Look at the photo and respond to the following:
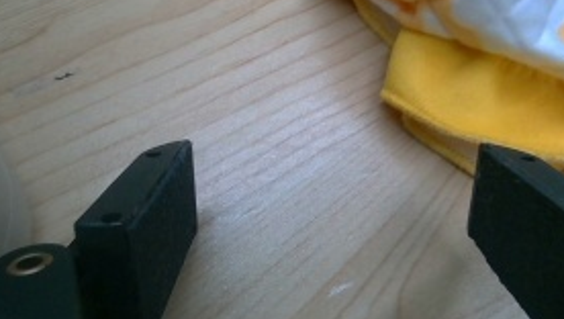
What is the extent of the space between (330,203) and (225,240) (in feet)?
0.093

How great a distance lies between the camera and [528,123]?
0.384 ft

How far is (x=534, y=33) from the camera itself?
0.340ft

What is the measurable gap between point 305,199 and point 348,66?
4.6 cm

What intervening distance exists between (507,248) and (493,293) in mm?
34

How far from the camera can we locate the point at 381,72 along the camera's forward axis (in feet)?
0.445

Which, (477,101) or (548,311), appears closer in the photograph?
(548,311)

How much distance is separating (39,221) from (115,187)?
0.048 metres

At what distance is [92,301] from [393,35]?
0.112 metres

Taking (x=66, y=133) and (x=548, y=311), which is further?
(x=66, y=133)

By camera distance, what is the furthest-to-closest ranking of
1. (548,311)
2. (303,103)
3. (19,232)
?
(303,103)
(19,232)
(548,311)

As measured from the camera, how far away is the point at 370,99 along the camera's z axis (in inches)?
5.15

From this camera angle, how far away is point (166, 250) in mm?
79

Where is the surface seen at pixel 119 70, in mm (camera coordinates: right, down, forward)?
(-48, -26, 131)

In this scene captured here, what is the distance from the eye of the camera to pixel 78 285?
0.062 metres

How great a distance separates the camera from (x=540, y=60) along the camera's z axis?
4.15 inches

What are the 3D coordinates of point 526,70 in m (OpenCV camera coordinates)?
(0.066, -0.024, 0.117)

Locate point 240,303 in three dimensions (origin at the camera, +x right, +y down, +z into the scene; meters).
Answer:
(-0.010, 0.034, 0.105)

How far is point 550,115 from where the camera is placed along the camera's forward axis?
11.6 centimetres

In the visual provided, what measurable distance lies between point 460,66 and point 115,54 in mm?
101

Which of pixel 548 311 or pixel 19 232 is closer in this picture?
pixel 548 311

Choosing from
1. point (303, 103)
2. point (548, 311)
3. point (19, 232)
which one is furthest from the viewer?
point (303, 103)

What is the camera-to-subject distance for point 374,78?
13.4cm
